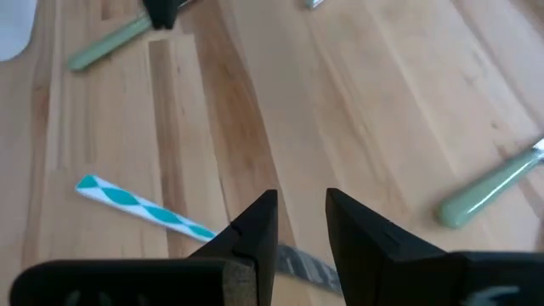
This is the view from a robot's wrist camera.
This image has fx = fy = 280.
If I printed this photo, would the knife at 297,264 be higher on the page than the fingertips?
No.
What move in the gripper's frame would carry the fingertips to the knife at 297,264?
Move the gripper 0.2 in right, 3.3 in down and 2.2 in forward.
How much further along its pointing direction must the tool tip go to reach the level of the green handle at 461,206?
Approx. 2.9 in.
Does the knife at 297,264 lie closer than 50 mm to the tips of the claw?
no
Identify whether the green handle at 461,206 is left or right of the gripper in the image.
Pretty sure it's right.
